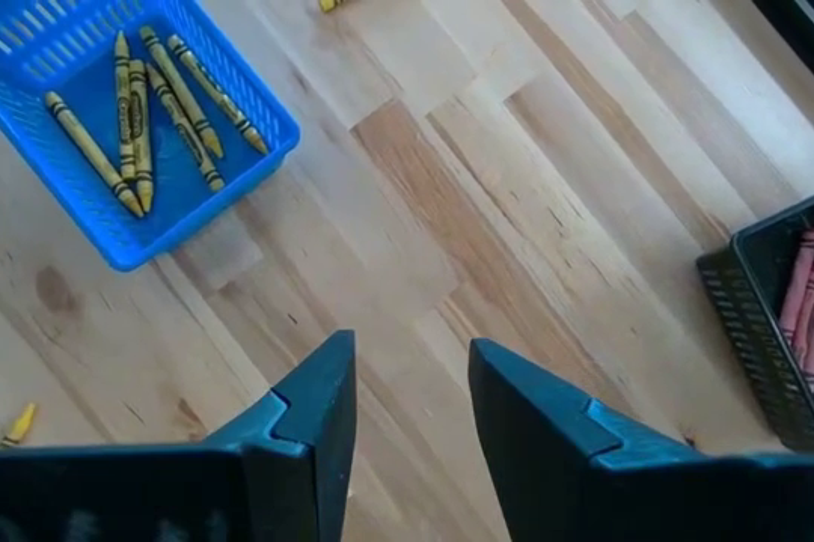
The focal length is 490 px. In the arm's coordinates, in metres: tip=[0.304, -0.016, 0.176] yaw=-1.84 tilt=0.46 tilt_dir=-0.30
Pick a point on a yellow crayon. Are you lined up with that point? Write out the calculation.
Yellow crayon: pixel (61, 112)
Where the gripper would land: (390, 333)
Error right in the image ≈ -0.196 m
Error up in the image ≈ 0.131 m
Image right, in the arm's axes = (cos(yaw), sin(yaw)) = (cos(-1.84), sin(-1.84)) = (-0.266, -0.964)
Image up, in the arm's axes = (-sin(yaw), cos(yaw)) = (0.964, -0.266)
Move = error right × image right + error up × image up = -0.196 × (-0.266, -0.964) + 0.131 × (0.964, -0.266) = (0.178, 0.154) m
Goal = tip + move = (0.304, -0.016) + (0.178, 0.154) = (0.482, 0.138) m
Length of the move = √(0.178² + 0.154²) = 0.235 m
Lined up (within 0.02 m)? 0.235 ≥ 0.02, so no
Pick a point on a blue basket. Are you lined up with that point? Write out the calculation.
Blue basket: pixel (24, 47)
Where the gripper would land: (390, 333)
Error right in the image ≈ -0.203 m
Error up in the image ≈ 0.157 m
Image right, in the arm's axes = (cos(yaw), sin(yaw)) = (cos(-1.84), sin(-1.84)) = (-0.266, -0.964)
Image up, in the arm's axes = (-sin(yaw), cos(yaw)) = (0.964, -0.266)
Move = error right × image right + error up × image up = -0.203 × (-0.266, -0.964) + 0.157 × (0.964, -0.266) = (0.205, 0.154) m
Goal = tip + move = (0.304, -0.016) + (0.205, 0.154) = (0.509, 0.138) m
Length of the move = √(0.205² + 0.154²) = 0.256 m
Lined up (within 0.02 m)? 0.256 ≥ 0.02, so no
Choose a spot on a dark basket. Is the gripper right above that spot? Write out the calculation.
Dark basket: pixel (743, 271)
Where the gripper would land: (390, 333)
Error right in the image ≈ 0.190 m
Error up in the image ≈ 0.035 m
Image right, in the arm's axes = (cos(yaw), sin(yaw)) = (cos(-1.84), sin(-1.84)) = (-0.266, -0.964)
Image up, in the arm's axes = (-sin(yaw), cos(yaw)) = (0.964, -0.266)
Move = error right × image right + error up × image up = 0.190 × (-0.266, -0.964) + 0.035 × (0.964, -0.266) = (-0.017, -0.192) m
Goal = tip + move = (0.304, -0.016) + (-0.017, -0.192) = (0.287, -0.208) m
Length of the move = √((-0.017)² + (-0.192)²) = 0.193 m
Lined up (within 0.02 m)? 0.193 ≥ 0.02, so no
